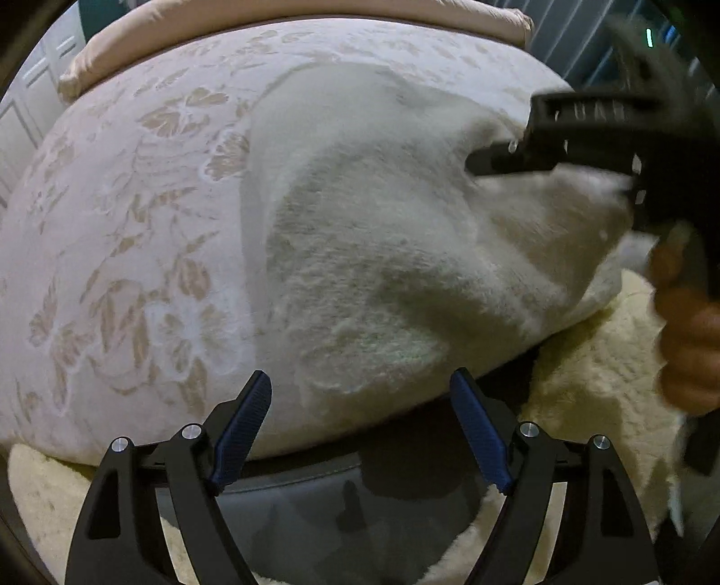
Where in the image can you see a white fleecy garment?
(383, 234)

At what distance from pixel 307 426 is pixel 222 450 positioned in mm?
100

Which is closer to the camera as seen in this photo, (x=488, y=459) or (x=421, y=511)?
(x=488, y=459)

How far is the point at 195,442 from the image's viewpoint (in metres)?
0.06

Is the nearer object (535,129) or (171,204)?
(535,129)

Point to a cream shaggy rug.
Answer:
[599, 360]

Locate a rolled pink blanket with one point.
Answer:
[113, 50]

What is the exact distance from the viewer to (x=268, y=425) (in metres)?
0.15

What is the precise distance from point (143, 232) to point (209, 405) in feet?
0.52

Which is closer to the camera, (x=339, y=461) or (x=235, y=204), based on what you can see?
(x=339, y=461)

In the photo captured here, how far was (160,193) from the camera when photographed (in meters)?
0.20

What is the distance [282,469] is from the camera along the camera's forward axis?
15.0 centimetres

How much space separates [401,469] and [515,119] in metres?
0.46

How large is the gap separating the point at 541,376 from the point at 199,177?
35.4cm

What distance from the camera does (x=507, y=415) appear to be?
0.08 m

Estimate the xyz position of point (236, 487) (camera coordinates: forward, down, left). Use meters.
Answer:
(0.138, 0.123, 0.082)

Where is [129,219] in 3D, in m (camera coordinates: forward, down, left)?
(0.183, -0.075, 0.215)

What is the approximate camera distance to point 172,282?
170mm

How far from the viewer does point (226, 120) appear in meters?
0.24

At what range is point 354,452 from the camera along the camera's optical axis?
0.16 meters

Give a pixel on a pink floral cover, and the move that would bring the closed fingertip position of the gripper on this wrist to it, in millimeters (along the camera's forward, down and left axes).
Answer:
(135, 225), offset (51, -102, 202)
